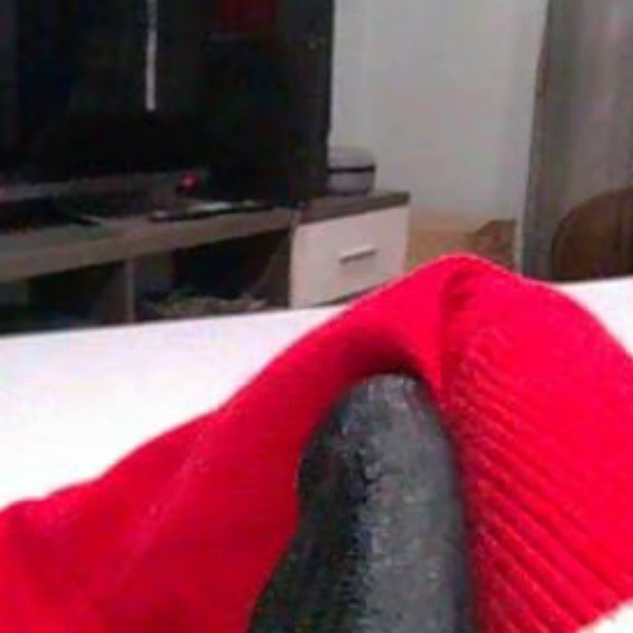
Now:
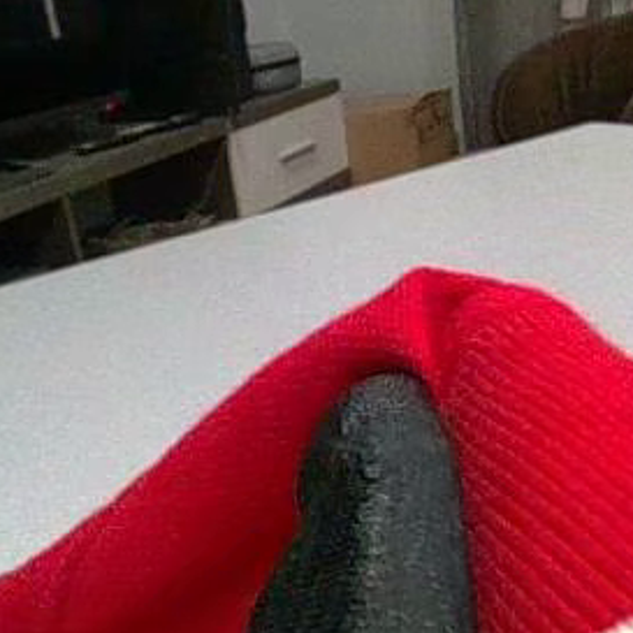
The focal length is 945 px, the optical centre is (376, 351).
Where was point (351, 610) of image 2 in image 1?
on the gripper
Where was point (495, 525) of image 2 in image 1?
on the gripper
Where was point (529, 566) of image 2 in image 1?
on the gripper
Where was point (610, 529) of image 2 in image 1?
on the gripper
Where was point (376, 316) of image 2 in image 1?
on the gripper
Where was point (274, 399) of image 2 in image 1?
on the gripper
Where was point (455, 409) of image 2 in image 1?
on the gripper
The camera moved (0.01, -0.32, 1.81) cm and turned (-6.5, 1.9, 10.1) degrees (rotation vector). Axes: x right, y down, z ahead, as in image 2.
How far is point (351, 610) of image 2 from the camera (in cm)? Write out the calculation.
Same point in image 1: it moves with the camera, so can't triangulate
Depth ≈ 6.0 cm
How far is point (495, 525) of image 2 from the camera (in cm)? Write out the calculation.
Same point in image 1: it moves with the camera, so can't triangulate
Depth ≈ 6.5 cm
